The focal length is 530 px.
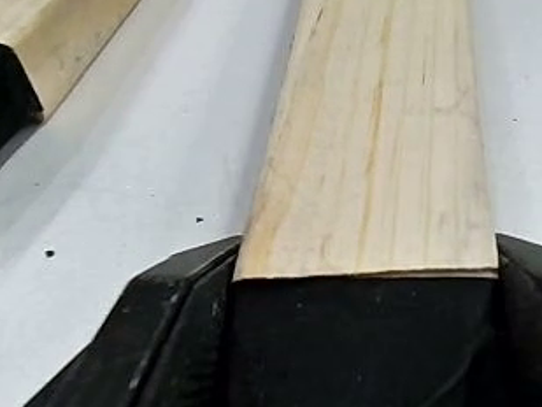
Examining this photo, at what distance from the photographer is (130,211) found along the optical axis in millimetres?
123

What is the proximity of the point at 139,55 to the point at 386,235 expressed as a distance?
100mm

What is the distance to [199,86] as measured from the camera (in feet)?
0.483

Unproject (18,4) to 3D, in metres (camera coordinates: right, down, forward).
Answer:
(-0.054, -0.044, 0.133)

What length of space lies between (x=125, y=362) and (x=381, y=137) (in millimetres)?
58

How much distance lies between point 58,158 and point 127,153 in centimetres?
1.5

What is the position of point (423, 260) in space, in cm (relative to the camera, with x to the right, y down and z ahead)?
(2.4, 0.9, 8.0)

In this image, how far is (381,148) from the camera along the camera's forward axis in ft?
0.315

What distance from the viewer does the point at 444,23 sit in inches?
4.62

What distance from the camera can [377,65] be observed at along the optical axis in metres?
0.111

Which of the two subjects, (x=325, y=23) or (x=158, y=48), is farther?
(x=158, y=48)

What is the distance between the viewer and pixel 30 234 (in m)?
0.121

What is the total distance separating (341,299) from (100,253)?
58mm

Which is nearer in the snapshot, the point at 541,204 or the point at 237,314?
the point at 237,314

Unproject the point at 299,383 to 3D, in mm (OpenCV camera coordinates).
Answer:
(4, 26, 77)

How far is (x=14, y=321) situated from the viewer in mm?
109

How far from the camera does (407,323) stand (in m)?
0.077

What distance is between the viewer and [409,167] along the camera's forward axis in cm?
9.2

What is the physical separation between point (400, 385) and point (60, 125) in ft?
0.343

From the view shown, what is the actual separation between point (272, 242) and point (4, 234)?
64 millimetres

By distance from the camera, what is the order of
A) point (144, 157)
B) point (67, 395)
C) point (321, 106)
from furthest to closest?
point (144, 157) > point (321, 106) > point (67, 395)

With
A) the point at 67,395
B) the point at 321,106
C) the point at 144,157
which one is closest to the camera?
the point at 67,395
